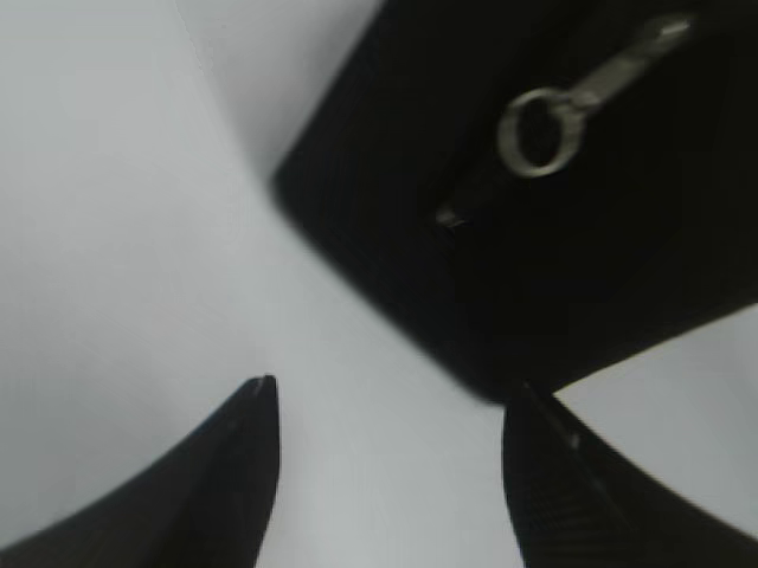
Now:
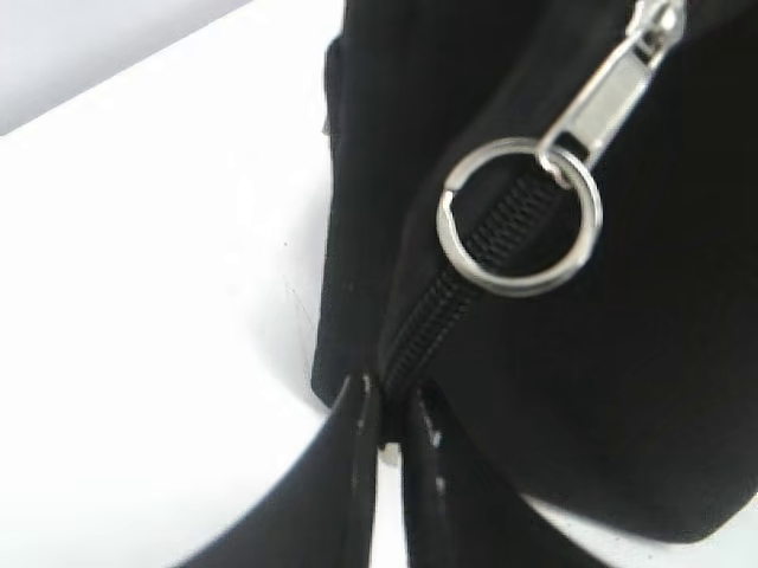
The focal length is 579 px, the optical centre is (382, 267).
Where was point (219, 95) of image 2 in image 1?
out of view
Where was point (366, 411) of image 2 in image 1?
on the gripper
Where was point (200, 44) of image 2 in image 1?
out of view
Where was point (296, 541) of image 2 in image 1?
on the gripper
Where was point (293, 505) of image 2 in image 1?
on the gripper
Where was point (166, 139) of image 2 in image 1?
out of view
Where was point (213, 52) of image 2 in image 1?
out of view
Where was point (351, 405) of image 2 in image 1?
on the gripper
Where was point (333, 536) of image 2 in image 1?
on the gripper
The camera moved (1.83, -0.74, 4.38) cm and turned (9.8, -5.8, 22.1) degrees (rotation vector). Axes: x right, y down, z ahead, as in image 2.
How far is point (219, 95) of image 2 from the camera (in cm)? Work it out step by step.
Match in image 1: out of view, so can't triangulate
Depth ~ 36.0 cm
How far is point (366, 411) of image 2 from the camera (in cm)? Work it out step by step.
Match in image 1: it moves with the camera, so can't triangulate
Depth ~ 9.9 cm
